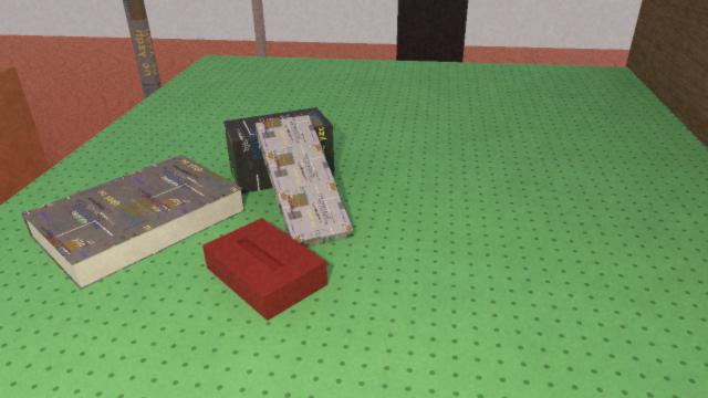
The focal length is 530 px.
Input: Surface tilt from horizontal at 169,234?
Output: ~90 deg
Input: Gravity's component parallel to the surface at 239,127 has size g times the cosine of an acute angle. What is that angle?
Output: ~90 deg
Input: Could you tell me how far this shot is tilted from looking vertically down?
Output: ~59 deg
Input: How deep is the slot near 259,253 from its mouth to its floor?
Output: ~0.6 cm
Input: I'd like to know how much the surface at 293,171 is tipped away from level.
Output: ~27 deg
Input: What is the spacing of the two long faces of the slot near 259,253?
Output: ~1.3 cm
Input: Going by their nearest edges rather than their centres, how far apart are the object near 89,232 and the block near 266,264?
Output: ~6.4 cm
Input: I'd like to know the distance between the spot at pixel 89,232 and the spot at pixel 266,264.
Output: ~20.6 cm
